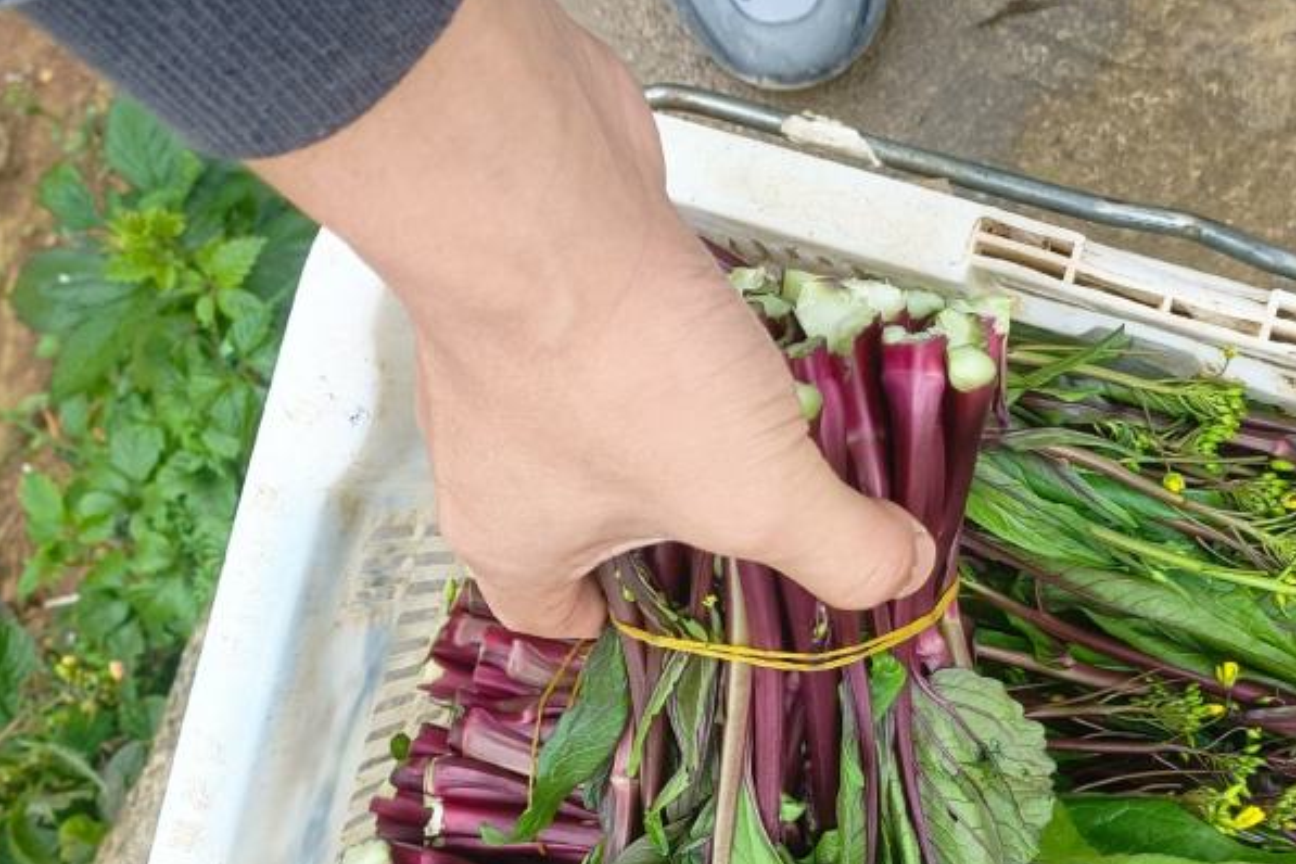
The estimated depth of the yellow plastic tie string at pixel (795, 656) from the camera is 62.6 centimeters.
